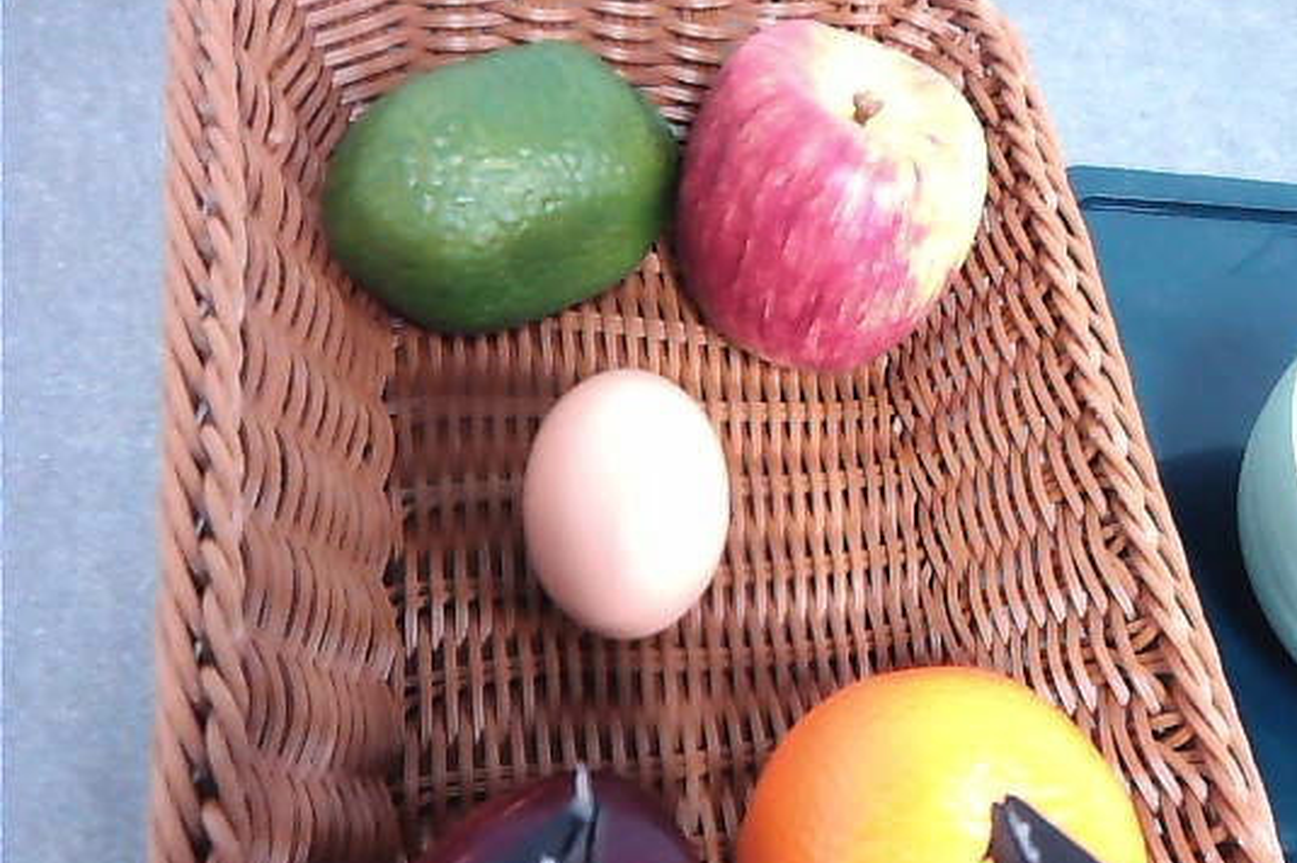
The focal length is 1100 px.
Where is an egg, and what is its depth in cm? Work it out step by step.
Pixel: (626, 505)
Edges: (625, 369), (625, 638)
Apparent span = 638 - 369 = 269 px
True span: about 5.7 cm
Depth = focal length * true span / apparent span = 1100 * 5.7 / 269 = 23.3 cm
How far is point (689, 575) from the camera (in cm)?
22.7
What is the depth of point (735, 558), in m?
0.27
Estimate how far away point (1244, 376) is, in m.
0.36
